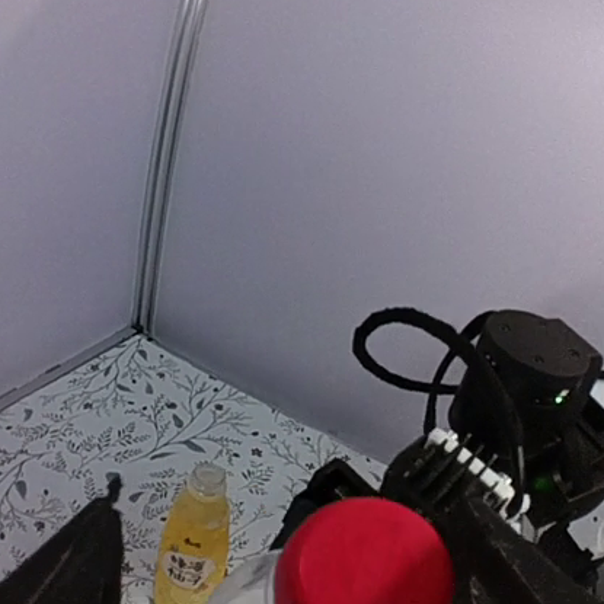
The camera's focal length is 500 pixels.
**How far left or right should I steer the arm to line up with the yellow-liquid bottle seen at [194, 543]? Tell me briefly.**
It's 7.5 cm left.

**How far left or right should I steer the arm to line up with the red cap seen at [366, 565]? Tell me briefly.**
It's 1.4 cm right.

**How much does the wrist need to advance for the fingertips to be even with the yellow-liquid bottle seen at [194, 543]? Tell me briefly.**
Around 17.1 cm forward.

**Estimate the distance from the camera to the red cap seen at [366, 565]. Tell me briefly.**
Depth: 7.7 cm.

